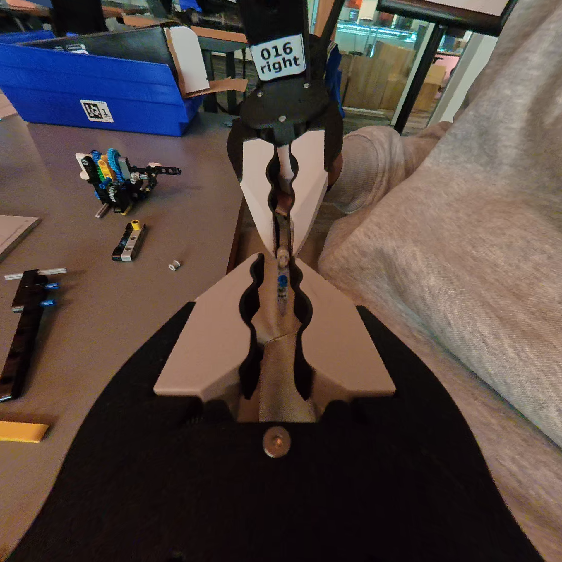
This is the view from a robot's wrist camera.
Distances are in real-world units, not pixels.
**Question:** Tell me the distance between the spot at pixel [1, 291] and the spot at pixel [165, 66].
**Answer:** 375 millimeters

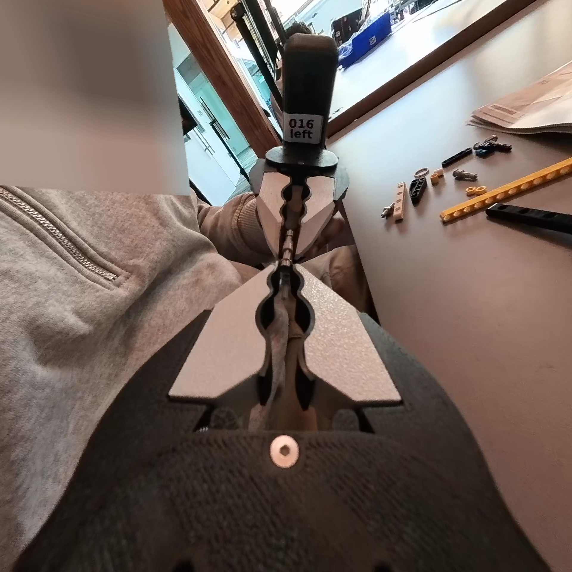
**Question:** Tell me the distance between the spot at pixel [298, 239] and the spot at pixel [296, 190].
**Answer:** 102 millimeters

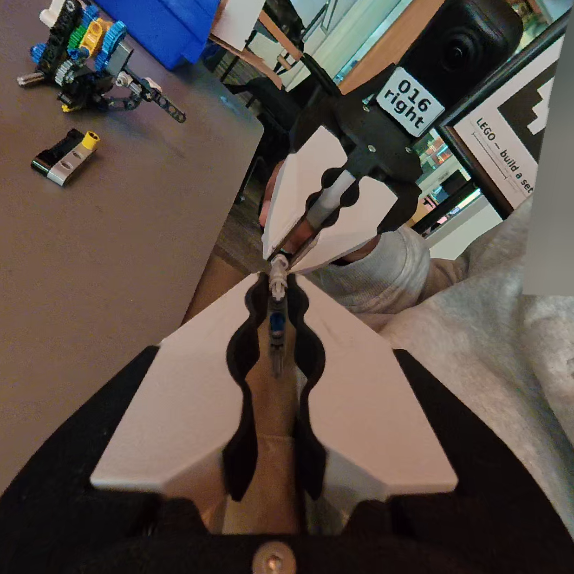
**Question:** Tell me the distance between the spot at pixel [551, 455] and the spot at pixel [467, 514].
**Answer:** 167 millimeters

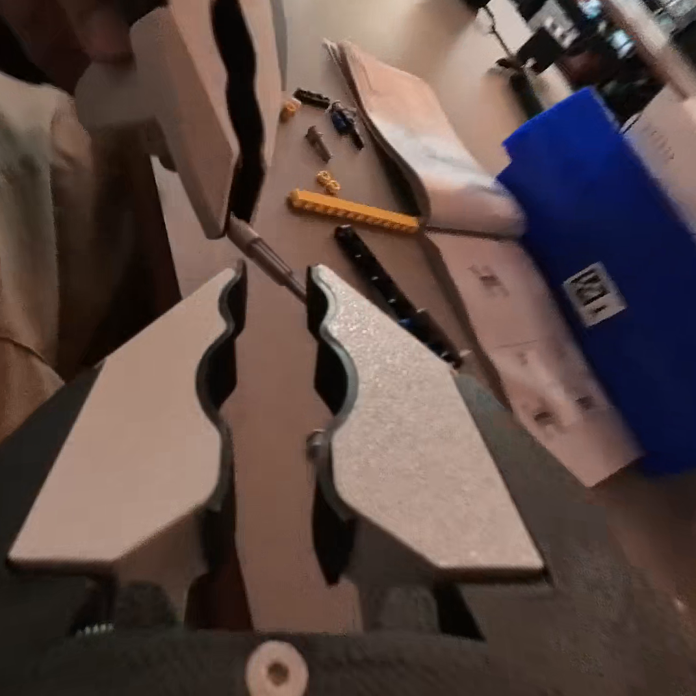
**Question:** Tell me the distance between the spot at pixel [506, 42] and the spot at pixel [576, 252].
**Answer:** 504 millimeters

